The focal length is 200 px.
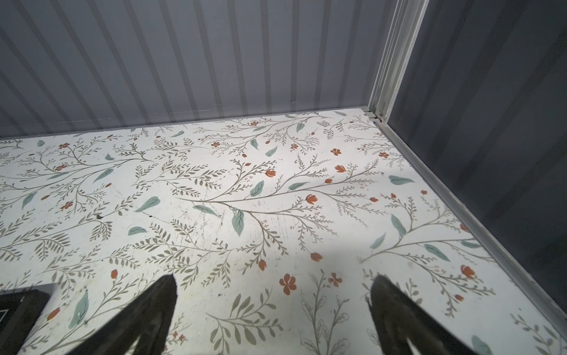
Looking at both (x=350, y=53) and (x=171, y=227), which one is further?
(x=350, y=53)

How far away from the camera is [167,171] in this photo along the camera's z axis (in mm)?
315

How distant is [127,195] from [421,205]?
1.294 feet

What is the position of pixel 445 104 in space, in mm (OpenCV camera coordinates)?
(273, -101, 314)

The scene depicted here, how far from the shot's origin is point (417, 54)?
1.181ft

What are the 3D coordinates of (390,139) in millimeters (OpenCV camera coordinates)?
(213, -58, 360)

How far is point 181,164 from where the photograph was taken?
1.071 feet

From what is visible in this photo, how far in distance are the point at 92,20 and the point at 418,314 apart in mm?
534

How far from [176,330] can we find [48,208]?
26.2 centimetres

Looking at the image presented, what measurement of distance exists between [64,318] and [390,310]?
0.876ft

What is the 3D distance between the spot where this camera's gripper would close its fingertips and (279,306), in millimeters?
105

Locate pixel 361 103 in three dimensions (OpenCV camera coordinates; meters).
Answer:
(0.211, -0.156, 0.473)

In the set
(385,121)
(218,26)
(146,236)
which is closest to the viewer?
(146,236)

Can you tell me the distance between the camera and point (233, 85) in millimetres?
422

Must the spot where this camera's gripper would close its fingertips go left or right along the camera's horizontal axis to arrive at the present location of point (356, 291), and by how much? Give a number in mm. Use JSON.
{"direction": "right", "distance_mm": 78}

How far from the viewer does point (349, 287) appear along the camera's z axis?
187 millimetres

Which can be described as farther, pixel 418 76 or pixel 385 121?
pixel 385 121

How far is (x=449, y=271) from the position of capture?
0.632 ft

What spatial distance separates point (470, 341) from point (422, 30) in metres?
0.418

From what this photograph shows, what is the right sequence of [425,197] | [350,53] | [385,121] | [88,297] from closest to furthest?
[88,297] < [425,197] < [350,53] < [385,121]

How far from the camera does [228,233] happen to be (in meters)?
0.234

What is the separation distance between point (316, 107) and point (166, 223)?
383 millimetres

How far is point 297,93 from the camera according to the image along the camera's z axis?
44.6 cm

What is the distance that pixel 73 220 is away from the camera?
256mm

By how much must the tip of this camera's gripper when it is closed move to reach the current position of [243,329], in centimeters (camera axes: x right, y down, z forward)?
(-2.4, 7.4, 7.4)

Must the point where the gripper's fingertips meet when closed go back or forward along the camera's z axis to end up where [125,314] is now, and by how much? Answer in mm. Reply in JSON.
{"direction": "back", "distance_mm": 26}

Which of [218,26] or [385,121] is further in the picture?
[385,121]
